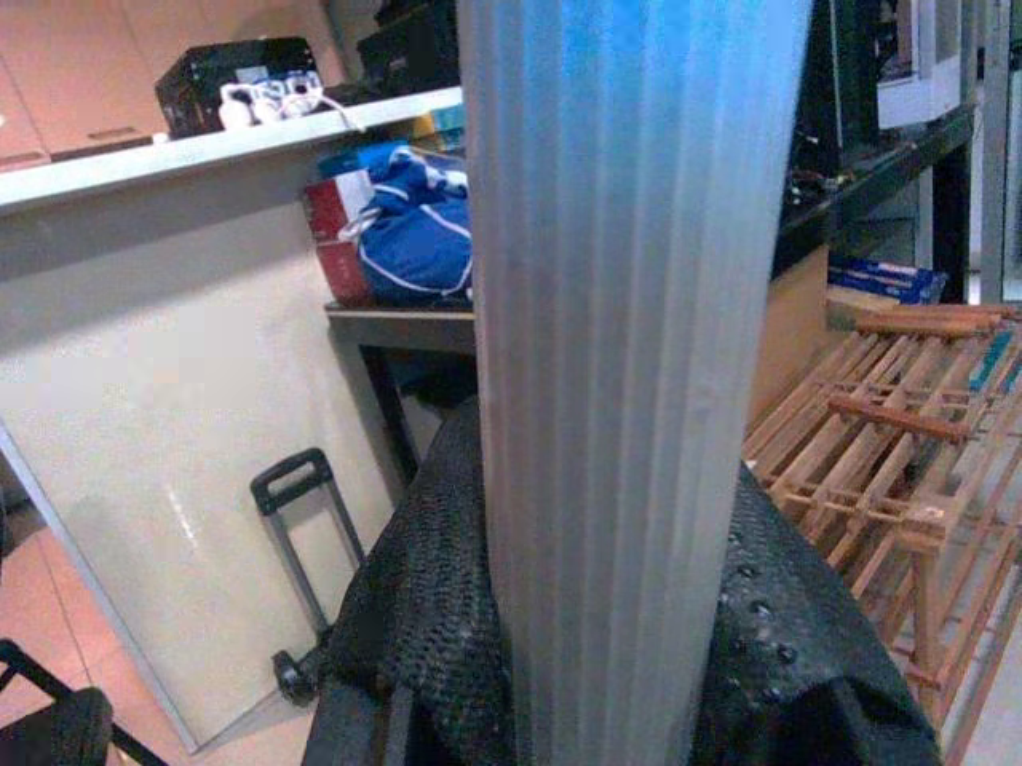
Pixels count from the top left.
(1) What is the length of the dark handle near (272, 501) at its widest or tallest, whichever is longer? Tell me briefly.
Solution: It measures roughly 13.8 centimeters.
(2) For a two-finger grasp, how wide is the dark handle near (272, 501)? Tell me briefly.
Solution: 7.4 centimeters
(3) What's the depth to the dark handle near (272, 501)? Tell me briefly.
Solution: Somewhere near 115.4 centimeters.
